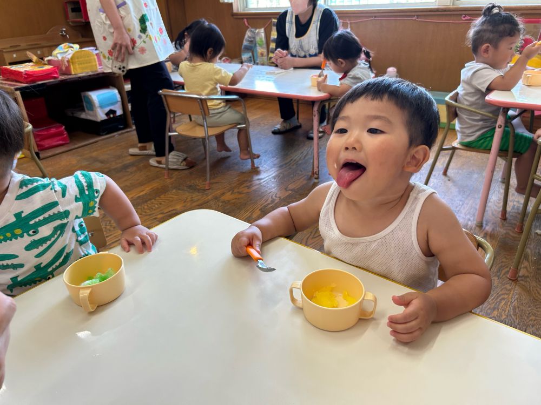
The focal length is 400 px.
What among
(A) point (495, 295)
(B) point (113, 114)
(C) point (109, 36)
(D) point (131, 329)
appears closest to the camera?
(D) point (131, 329)

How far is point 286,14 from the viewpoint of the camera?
3.79 metres

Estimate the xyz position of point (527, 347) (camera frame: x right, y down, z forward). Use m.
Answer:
(0.39, 0.22, 0.60)

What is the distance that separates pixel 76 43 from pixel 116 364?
5.01 m

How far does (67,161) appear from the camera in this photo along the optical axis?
11.5 feet

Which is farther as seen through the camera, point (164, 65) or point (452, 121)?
point (164, 65)

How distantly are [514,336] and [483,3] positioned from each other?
13.3 feet

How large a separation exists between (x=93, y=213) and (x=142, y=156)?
8.78 ft

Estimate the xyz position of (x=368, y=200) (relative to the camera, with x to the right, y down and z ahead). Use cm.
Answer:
(22, -1, 89)

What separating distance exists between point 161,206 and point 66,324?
2047mm

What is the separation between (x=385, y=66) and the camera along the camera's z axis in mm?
4359

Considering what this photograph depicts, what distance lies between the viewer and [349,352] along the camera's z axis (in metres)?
0.61

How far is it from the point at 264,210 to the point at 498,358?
204 centimetres

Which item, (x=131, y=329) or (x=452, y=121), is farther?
(x=452, y=121)

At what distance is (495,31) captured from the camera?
217 centimetres

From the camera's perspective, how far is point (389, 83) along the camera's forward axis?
0.85m

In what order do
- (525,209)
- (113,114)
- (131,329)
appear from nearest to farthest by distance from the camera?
(131,329) → (525,209) → (113,114)

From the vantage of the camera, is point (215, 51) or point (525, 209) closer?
point (525, 209)

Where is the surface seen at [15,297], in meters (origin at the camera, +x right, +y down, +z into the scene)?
(-0.49, 0.18, 0.76)

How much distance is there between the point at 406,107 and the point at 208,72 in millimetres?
2361

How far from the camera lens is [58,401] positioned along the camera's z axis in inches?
22.0

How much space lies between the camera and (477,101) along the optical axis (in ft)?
7.50

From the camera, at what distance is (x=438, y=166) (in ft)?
10.3
